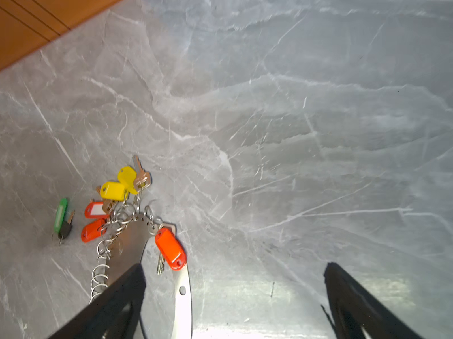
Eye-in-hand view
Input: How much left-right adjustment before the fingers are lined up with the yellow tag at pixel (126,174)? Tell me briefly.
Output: About 0.15 m left.
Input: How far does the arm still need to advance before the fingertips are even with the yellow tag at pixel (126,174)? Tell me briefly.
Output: Approx. 0.17 m.
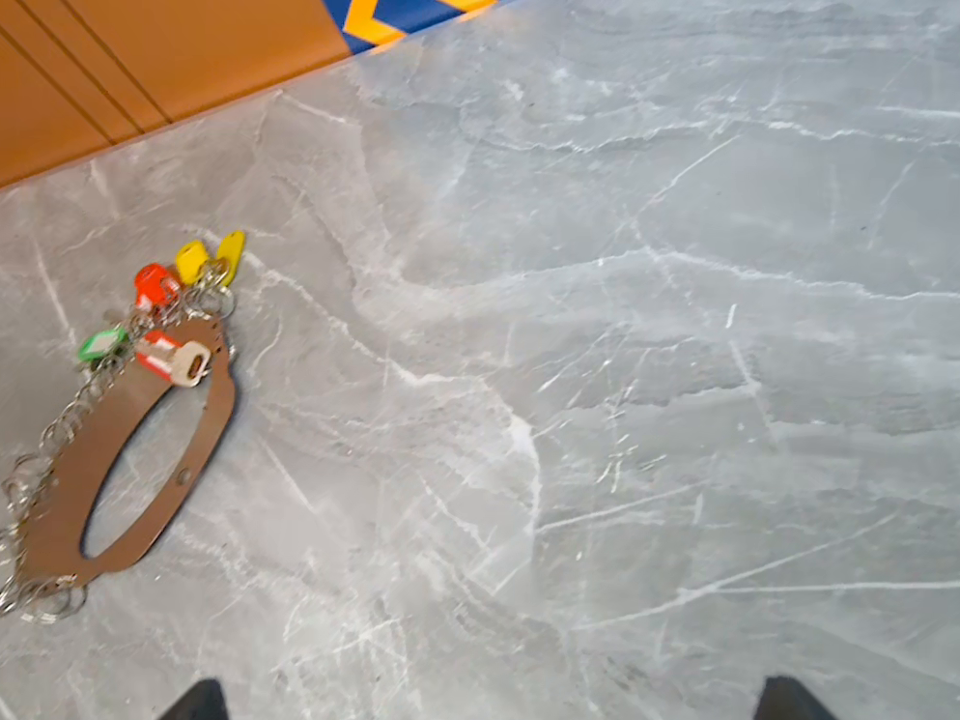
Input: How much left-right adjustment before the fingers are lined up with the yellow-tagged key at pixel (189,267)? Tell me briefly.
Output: About 0.21 m left.
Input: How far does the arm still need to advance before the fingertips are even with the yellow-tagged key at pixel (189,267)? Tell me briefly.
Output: Approx. 0.37 m.
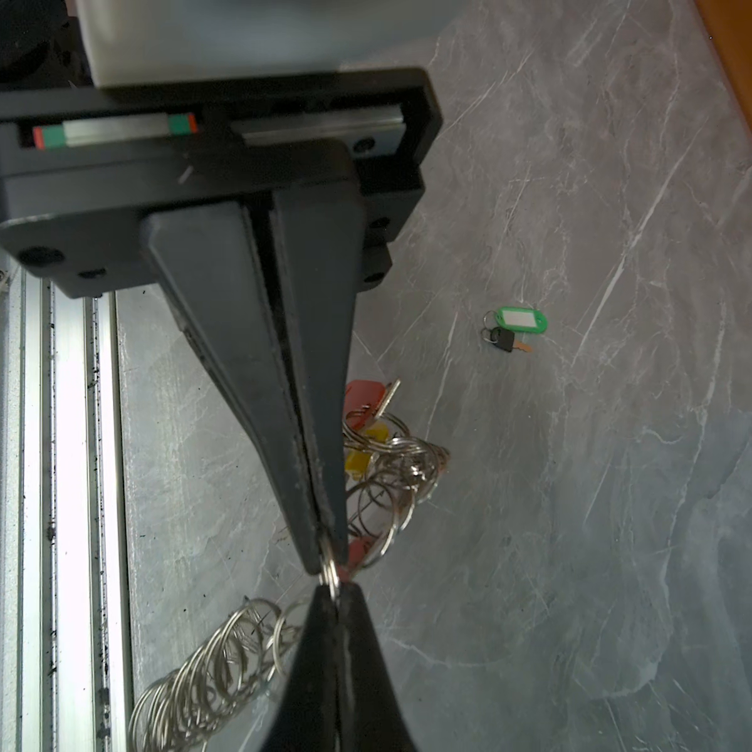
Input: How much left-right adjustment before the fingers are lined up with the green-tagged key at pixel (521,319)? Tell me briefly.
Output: About 0.17 m right.
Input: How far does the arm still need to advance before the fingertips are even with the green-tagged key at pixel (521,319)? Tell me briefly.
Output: Approx. 0.29 m.
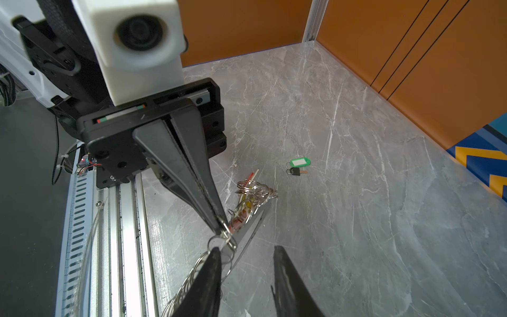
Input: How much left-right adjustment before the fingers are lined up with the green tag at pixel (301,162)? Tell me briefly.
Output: About 0.13 m right.
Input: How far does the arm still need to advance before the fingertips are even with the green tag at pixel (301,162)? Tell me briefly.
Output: Approx. 0.30 m.
